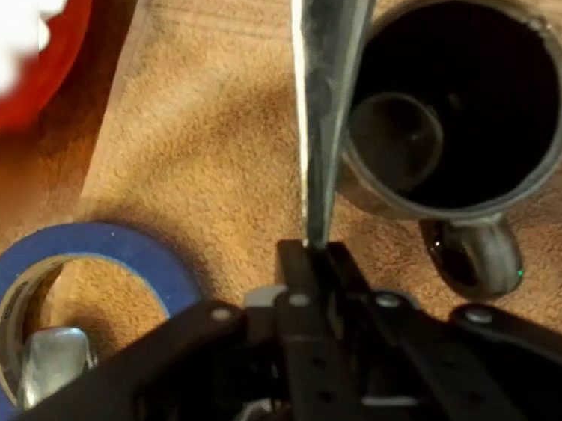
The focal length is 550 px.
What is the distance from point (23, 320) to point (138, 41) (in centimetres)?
14.8

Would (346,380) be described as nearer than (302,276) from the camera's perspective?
Yes

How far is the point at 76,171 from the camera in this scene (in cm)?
25.9

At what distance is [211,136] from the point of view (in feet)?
0.844

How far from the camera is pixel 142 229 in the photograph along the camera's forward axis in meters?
0.257

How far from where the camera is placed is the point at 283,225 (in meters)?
0.261

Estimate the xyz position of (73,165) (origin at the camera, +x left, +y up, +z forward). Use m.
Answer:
(0.101, 0.022, 0.259)

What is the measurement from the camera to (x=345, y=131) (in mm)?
158

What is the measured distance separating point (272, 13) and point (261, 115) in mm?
50

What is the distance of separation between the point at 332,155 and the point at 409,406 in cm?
7.8

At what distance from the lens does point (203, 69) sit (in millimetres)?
258

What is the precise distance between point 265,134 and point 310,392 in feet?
0.605

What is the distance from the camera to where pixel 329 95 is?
152mm

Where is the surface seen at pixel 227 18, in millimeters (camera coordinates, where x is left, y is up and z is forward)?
(26, 92, 263)

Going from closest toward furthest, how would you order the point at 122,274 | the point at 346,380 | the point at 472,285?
the point at 346,380
the point at 472,285
the point at 122,274

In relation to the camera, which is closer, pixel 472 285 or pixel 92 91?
pixel 472 285

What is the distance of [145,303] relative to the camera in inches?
10.07

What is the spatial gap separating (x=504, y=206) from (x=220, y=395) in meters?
0.110

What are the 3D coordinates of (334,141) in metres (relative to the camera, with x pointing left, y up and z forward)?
(-0.014, 0.019, 0.157)

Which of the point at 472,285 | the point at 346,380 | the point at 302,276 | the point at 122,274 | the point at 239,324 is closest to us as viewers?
the point at 346,380

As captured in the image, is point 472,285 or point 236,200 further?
point 236,200

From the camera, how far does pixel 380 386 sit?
0.117m
